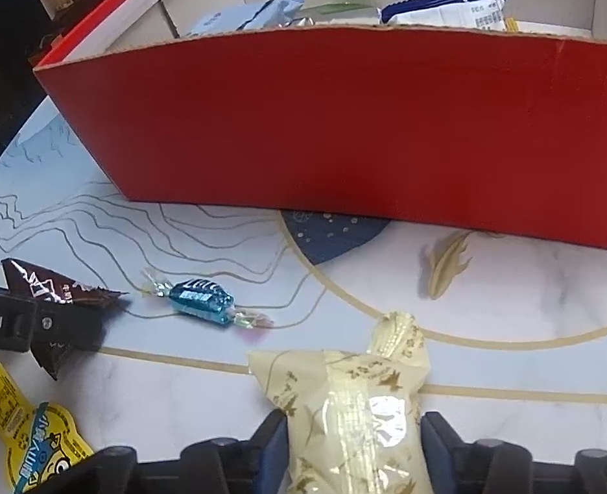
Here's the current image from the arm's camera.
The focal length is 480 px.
In camera coordinates, the spot at (144, 171) has a depth of 26 cm.
The spot at (190, 10) is at a depth of 31 cm.
Depth-wise, of the spot at (32, 196) and the spot at (95, 389), the nearer is the spot at (95, 389).
In this image, the depth of the spot at (473, 241) is roughly 21 cm.
Seen from the camera, the spot at (323, 88) lies at a depth of 17 cm.
